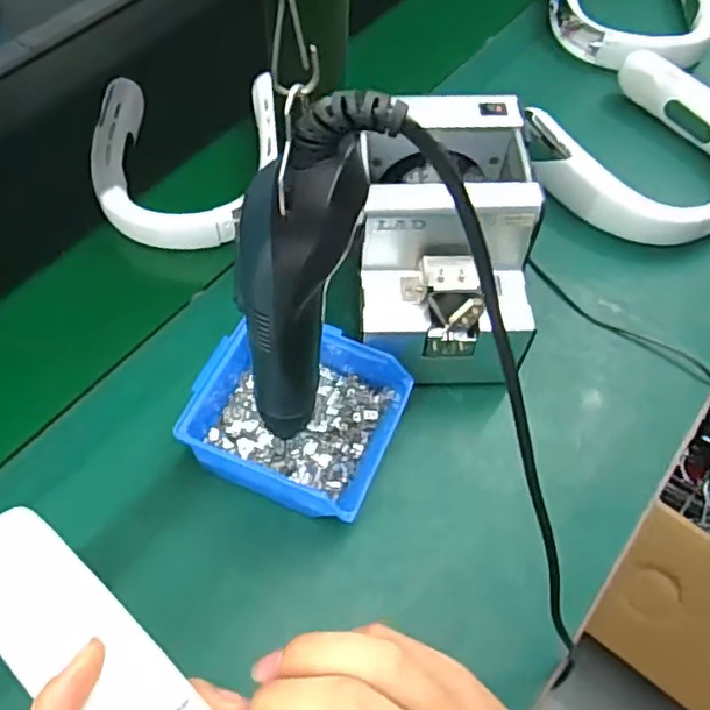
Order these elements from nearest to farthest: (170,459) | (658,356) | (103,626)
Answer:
1. (103,626)
2. (170,459)
3. (658,356)

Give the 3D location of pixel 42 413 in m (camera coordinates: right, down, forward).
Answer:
(-0.254, 0.047, 0.536)

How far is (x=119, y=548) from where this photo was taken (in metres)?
0.476

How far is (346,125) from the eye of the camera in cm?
19.3

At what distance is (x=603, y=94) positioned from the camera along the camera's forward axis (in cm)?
79.1

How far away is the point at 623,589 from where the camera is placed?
1.123 metres

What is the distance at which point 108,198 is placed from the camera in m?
0.619

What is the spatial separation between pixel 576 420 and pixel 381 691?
360 mm

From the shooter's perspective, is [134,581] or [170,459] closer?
[134,581]

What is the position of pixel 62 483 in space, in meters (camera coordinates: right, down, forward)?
(-0.221, 0.097, 0.500)

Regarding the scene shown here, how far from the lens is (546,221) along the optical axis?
25.57 inches

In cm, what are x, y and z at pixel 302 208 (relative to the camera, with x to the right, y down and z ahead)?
(-1.7, -4.7, 21.5)

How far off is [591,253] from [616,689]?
854mm

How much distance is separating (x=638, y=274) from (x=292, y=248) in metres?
0.499

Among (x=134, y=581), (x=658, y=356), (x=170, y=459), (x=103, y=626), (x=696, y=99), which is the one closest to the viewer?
(x=103, y=626)

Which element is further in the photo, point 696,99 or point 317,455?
point 696,99

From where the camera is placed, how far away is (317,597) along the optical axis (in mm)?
466

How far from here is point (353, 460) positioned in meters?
0.492

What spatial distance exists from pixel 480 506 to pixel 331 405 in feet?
0.434

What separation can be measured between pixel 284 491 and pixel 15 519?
0.184m

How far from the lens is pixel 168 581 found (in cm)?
46.7

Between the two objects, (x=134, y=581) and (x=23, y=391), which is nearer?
(x=134, y=581)

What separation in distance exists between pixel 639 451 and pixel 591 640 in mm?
770
